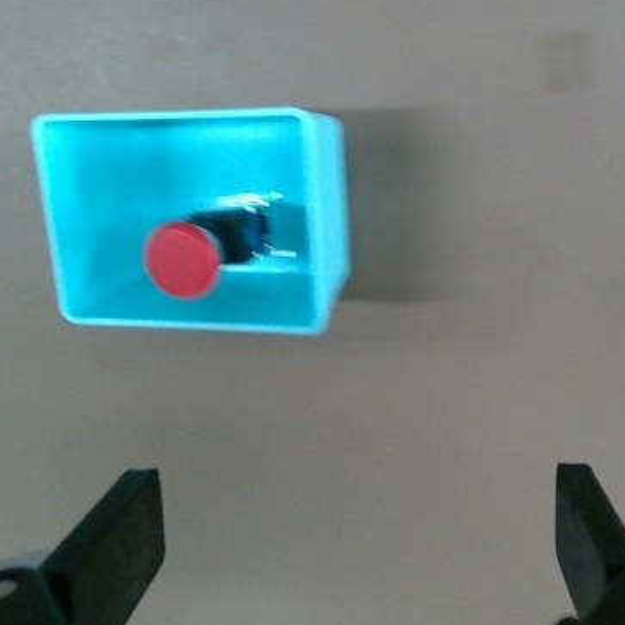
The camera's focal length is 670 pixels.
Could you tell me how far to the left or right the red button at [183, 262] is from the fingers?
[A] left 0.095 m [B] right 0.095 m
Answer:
A
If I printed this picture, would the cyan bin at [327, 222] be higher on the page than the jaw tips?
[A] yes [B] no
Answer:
A
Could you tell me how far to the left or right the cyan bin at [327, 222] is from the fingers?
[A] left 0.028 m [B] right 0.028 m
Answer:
A
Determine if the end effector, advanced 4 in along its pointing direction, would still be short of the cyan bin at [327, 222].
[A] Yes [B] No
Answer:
A
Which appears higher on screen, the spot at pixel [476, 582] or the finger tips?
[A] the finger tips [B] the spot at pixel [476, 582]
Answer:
A
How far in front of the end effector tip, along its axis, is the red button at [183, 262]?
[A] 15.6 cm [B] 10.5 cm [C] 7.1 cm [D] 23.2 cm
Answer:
A
